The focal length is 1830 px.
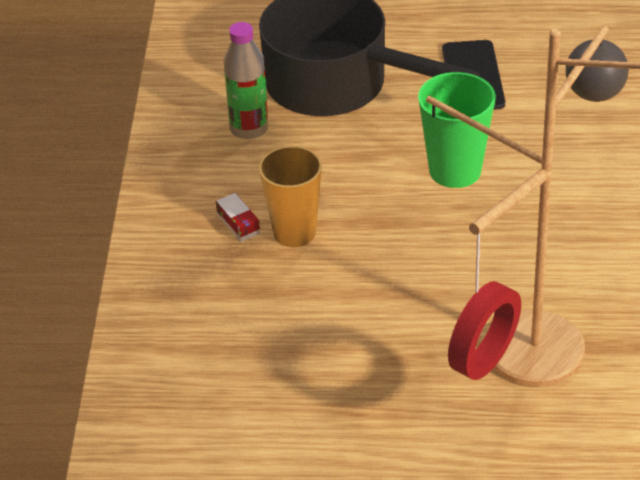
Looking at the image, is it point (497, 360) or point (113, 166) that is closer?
point (497, 360)

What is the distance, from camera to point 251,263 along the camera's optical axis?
2.259 m

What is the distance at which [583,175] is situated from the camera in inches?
92.70

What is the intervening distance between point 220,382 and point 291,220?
23.9cm

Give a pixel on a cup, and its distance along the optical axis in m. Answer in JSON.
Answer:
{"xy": [292, 193], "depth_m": 2.202}

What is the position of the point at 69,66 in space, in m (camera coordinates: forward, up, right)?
(4.064, 0.386, -0.557)

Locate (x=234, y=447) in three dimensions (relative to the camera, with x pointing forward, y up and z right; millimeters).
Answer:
(2045, -232, -96)

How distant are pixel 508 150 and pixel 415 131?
0.420 feet

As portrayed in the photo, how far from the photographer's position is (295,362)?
2.136 meters

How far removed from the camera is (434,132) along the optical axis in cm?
202.6

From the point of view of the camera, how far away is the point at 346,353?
2.143 m

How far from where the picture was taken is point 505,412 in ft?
6.784

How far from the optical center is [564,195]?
232.8cm

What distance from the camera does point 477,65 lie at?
99.03 inches

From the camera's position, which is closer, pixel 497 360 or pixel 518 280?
pixel 497 360

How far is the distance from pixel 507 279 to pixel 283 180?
304mm

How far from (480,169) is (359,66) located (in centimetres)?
39.1

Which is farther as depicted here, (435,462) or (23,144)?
(23,144)
